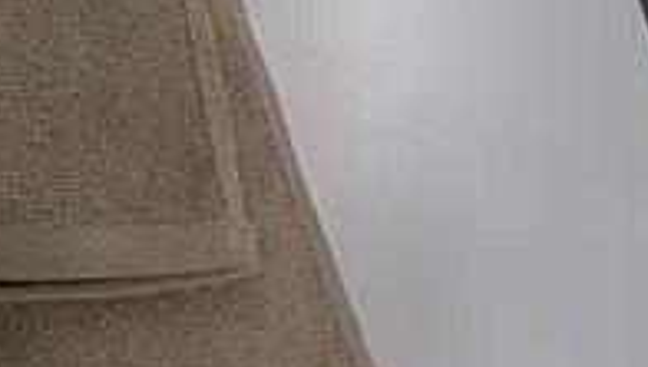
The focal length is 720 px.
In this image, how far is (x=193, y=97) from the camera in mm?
256

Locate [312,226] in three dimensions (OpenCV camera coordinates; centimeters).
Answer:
(-0.5, 1.6, 26.6)

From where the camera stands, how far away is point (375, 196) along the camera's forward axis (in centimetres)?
28.5

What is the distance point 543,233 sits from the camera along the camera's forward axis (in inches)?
12.48

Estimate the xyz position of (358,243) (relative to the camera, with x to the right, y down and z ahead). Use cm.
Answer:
(1.2, 2.3, 27.2)

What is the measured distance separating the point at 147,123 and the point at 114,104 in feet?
0.042

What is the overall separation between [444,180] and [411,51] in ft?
0.204

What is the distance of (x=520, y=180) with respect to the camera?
0.323 metres

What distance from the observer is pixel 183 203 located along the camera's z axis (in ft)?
0.770

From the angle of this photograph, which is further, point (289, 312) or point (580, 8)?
point (580, 8)

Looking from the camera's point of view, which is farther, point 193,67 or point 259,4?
point 259,4

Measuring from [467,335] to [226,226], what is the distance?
0.104 m

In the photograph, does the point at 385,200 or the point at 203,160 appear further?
the point at 385,200

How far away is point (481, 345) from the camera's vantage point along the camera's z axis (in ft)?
0.914

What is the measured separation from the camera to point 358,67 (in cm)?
30.9

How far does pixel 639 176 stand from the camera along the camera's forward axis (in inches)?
14.13

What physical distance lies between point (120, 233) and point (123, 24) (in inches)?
3.22

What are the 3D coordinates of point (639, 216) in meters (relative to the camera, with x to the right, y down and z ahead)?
(0.143, 0.016, 0.348)

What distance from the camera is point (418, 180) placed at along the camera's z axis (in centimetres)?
29.8

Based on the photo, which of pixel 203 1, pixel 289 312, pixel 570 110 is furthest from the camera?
pixel 570 110

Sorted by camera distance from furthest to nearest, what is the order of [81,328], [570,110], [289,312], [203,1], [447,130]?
[570,110] > [447,130] > [203,1] > [289,312] > [81,328]

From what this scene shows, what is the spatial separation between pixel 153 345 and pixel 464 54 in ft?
0.657

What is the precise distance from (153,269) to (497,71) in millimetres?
199
